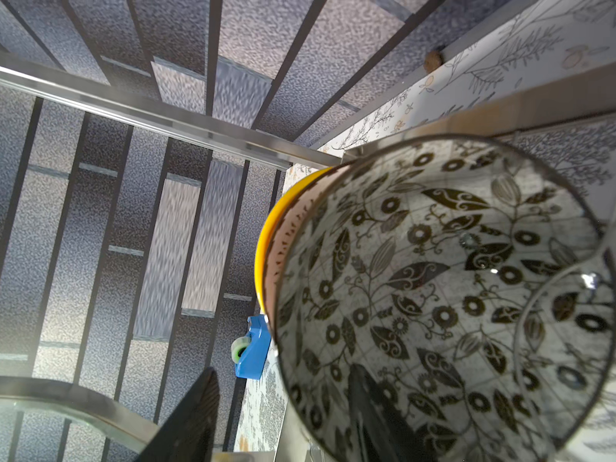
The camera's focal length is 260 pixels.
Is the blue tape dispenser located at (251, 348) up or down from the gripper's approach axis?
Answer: Down
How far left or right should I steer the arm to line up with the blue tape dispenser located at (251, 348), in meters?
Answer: Left by 0.059 m
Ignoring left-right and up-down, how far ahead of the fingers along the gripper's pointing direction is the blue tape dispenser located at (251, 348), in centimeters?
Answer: 29.7 cm
